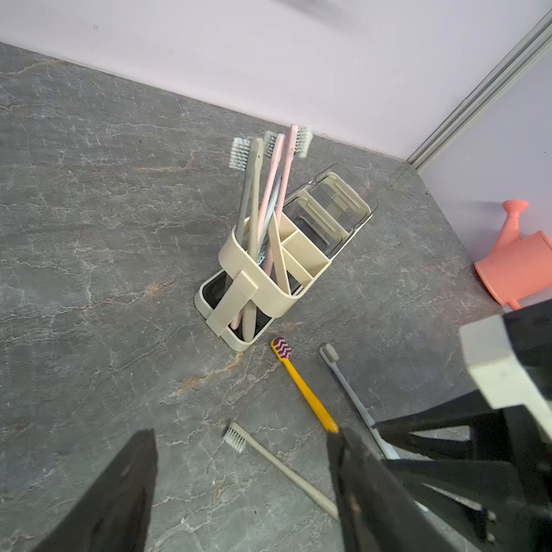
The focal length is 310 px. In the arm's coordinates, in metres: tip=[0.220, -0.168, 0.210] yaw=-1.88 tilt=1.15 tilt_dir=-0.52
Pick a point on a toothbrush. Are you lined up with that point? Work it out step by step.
Toothbrush: pixel (235, 438)
Where the gripper would land if it went straight down: (131, 490)
Offset right in the picture ≈ 0.086 m
Offset up in the picture ≈ 0.040 m
Picture right, in the arm's axes = (cos(yaw), sin(yaw)) = (cos(-1.88), sin(-1.88)) = (-0.304, -0.953)
Picture up, in the arm's axes = (-sin(yaw), cos(yaw)) = (0.953, -0.304)
Move = offset right · picture right + offset up · picture up = 0.086 · (-0.304, -0.953) + 0.040 · (0.953, -0.304) = (0.012, -0.094) m
New position = tip + move = (0.220, -0.168) + (0.012, -0.094) = (0.232, -0.262) m
Distance to move = √(0.012² + (-0.094)²) = 0.095 m
Lined up (within 0.02 m)? 0.095 ≥ 0.02, so no
